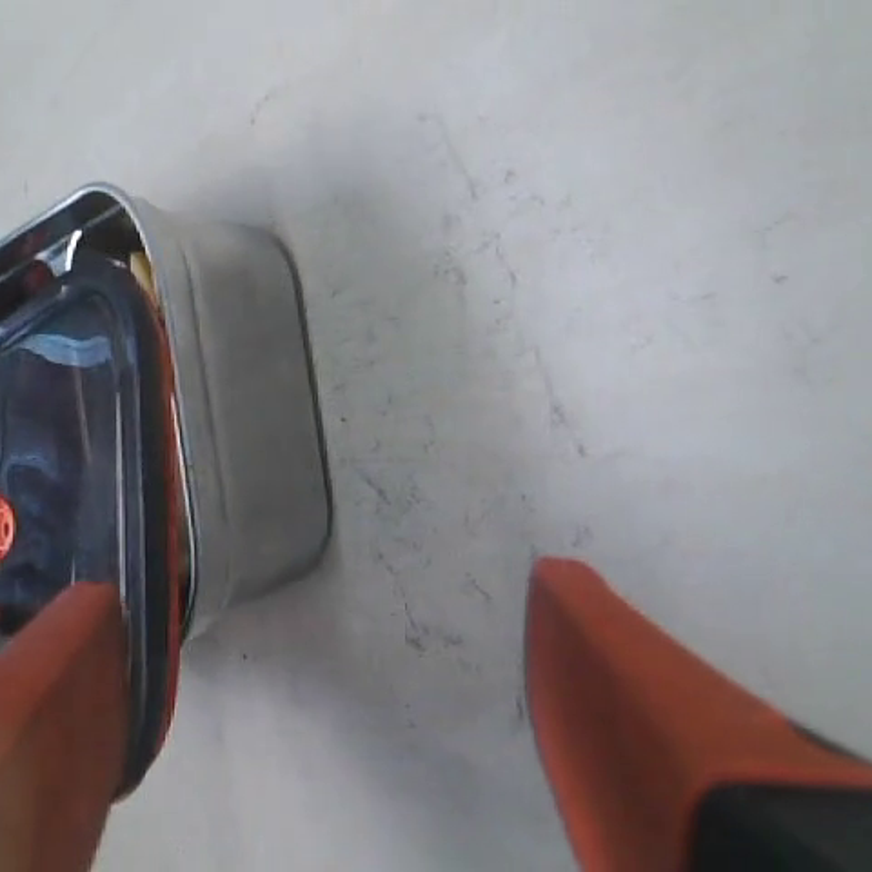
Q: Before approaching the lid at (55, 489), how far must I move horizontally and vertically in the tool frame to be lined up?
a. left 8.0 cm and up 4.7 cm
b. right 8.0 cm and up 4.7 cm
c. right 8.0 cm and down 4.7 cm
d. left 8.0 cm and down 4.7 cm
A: d.
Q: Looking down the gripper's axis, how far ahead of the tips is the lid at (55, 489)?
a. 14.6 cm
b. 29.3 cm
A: a.
